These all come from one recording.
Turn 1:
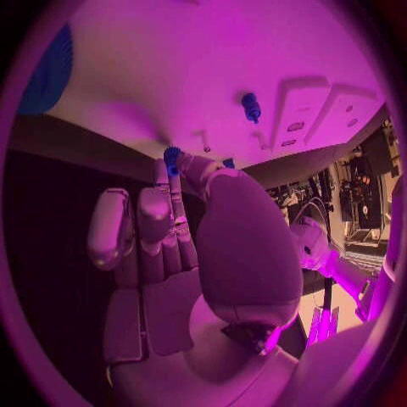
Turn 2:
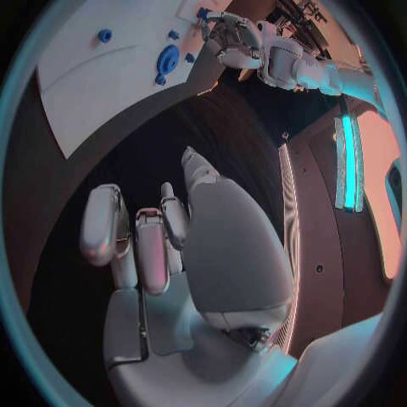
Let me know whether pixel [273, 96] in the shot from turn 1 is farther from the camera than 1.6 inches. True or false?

True

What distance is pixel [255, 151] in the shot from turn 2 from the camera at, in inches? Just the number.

57

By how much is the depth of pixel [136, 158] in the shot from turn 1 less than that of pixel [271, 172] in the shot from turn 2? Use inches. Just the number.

59

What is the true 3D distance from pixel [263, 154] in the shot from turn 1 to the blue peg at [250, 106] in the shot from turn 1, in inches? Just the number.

5

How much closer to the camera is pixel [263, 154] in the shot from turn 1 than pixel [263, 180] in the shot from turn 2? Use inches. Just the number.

48

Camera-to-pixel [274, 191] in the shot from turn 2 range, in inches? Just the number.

61

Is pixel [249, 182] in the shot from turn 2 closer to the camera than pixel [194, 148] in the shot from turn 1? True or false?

False

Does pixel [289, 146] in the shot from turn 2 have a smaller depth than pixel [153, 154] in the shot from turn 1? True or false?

False

